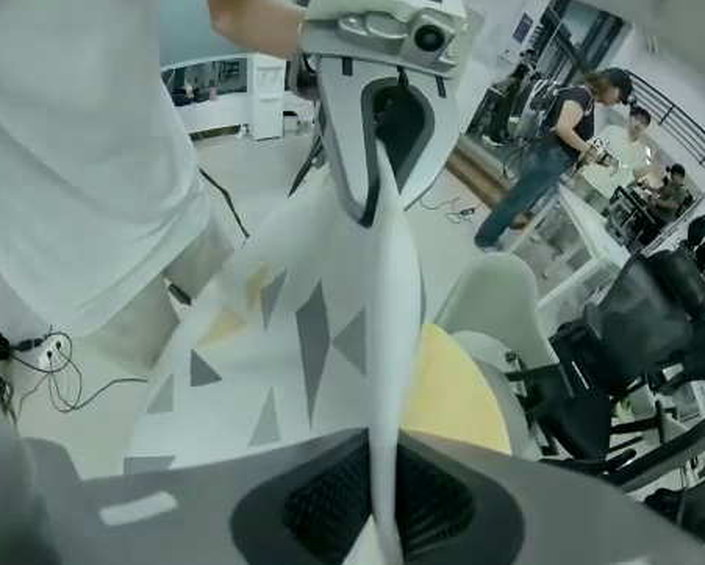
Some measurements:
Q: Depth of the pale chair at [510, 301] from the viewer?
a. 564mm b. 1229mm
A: a. 564mm
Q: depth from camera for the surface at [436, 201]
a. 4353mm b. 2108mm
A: b. 2108mm
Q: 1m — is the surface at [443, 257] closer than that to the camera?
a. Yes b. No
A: b. No
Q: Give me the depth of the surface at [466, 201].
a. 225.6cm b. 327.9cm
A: a. 225.6cm
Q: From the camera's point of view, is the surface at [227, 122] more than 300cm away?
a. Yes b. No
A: b. No
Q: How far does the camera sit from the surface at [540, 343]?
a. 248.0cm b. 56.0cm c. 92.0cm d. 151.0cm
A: b. 56.0cm
